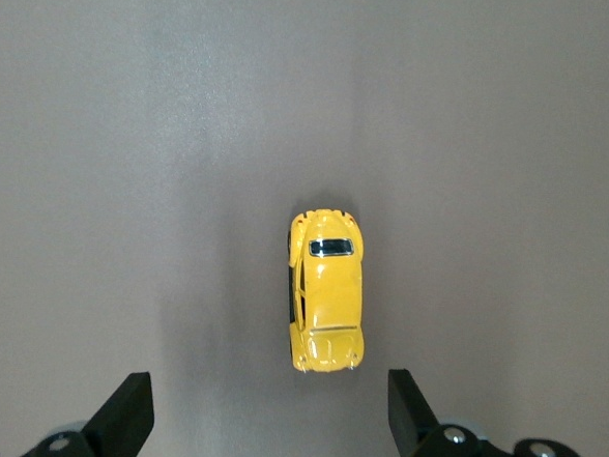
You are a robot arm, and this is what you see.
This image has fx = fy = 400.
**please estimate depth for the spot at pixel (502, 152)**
around 277 mm

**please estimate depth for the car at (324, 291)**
around 237 mm

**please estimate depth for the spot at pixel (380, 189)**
around 269 mm

